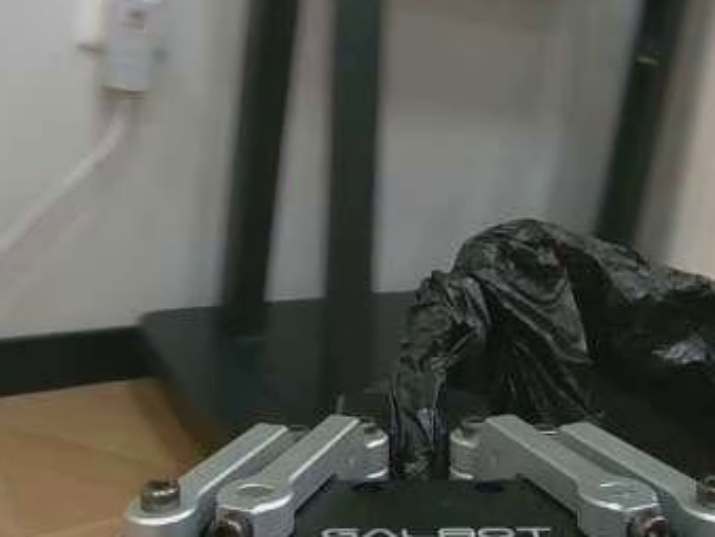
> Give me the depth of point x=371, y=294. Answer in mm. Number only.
652
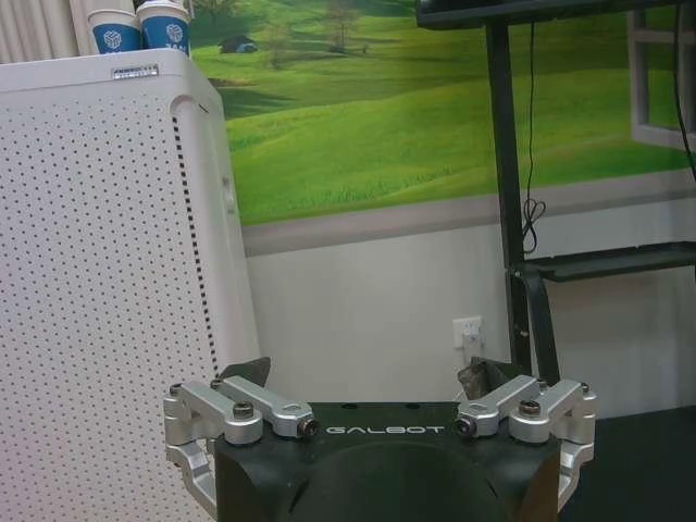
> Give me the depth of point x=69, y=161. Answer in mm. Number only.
651
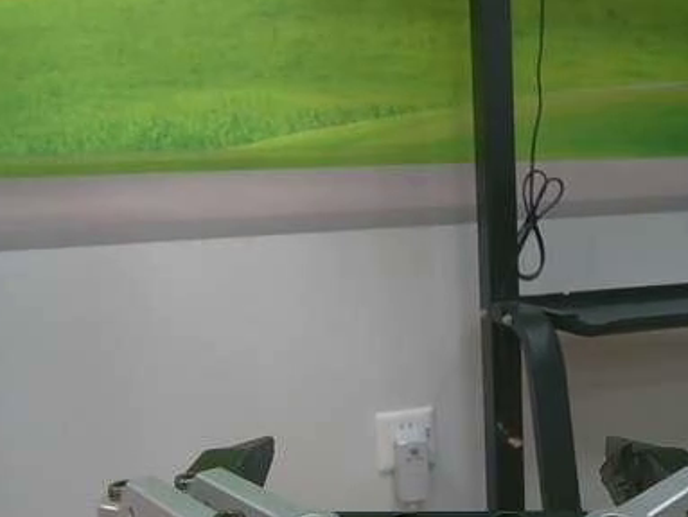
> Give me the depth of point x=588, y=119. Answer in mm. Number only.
1028
